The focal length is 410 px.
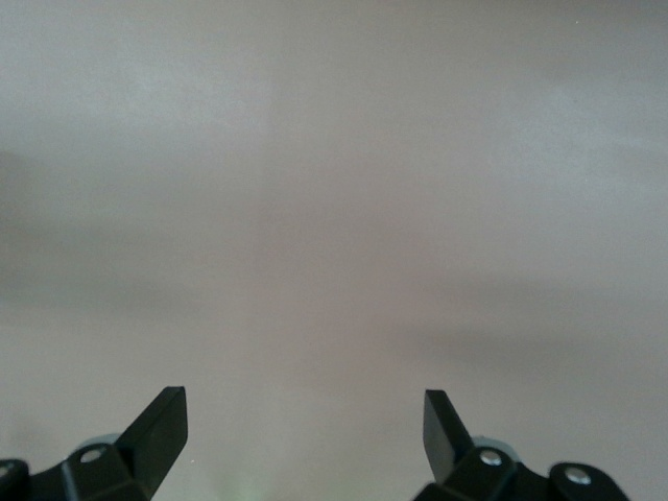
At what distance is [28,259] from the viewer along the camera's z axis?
1.875ft

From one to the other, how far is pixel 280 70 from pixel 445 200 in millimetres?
271

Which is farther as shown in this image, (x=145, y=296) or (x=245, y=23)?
(x=145, y=296)

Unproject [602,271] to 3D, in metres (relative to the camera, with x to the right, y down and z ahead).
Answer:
(0.361, 0.027, 0.543)

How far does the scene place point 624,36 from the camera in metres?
0.489

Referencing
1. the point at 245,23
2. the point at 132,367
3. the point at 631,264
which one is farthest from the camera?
the point at 132,367

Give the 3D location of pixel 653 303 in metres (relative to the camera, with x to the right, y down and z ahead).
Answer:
(0.435, 0.070, 0.548)

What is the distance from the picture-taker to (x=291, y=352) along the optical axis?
58.3cm

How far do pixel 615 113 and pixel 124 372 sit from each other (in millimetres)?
763

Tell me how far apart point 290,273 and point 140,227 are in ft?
0.715

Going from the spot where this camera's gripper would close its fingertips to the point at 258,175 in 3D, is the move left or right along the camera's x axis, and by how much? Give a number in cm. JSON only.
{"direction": "left", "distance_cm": 9.3}

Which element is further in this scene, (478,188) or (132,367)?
(132,367)

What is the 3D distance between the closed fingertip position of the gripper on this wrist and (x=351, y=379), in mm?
443

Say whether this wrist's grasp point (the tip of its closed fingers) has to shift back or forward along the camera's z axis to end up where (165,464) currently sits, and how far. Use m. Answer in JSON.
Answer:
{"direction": "back", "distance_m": 0.031}

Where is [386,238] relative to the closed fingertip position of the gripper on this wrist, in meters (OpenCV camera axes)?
(0.078, -0.078, 0.383)

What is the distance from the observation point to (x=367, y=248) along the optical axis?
0.550m

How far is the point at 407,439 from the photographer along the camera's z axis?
60.2 cm

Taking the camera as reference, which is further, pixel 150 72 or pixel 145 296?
pixel 145 296

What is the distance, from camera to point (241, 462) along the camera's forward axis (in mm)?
621

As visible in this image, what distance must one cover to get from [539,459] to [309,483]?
34.9 cm

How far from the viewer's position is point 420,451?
0.605 meters

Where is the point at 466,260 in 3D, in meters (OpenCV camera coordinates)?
(0.176, 0.011, 0.548)

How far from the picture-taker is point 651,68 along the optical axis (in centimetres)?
49.5

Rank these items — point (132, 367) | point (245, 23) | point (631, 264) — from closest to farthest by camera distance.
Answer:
point (245, 23) → point (631, 264) → point (132, 367)

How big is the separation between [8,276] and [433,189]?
61.4 centimetres

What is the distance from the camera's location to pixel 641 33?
488 mm

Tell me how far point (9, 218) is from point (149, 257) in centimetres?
20.4
